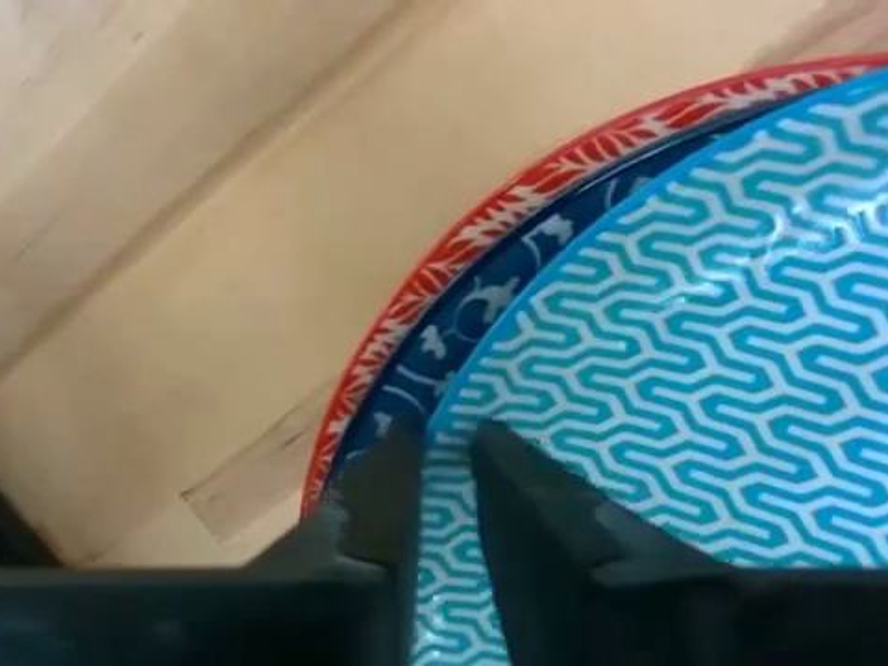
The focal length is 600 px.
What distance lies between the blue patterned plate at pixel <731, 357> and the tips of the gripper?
4.9cm.
